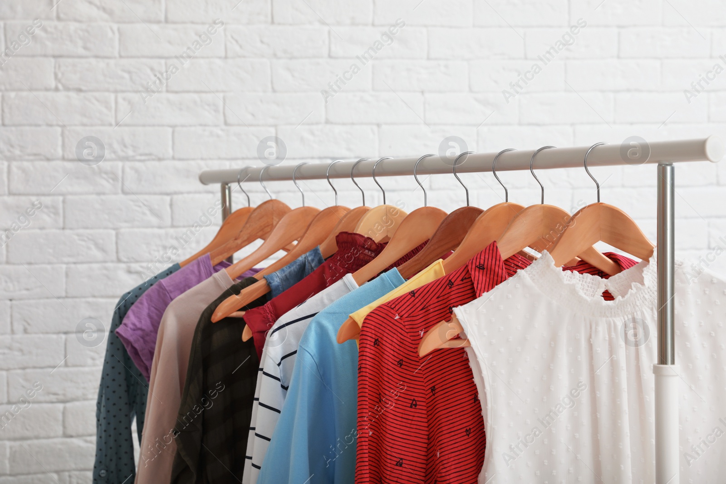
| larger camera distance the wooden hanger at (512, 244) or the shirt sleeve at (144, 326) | the shirt sleeve |
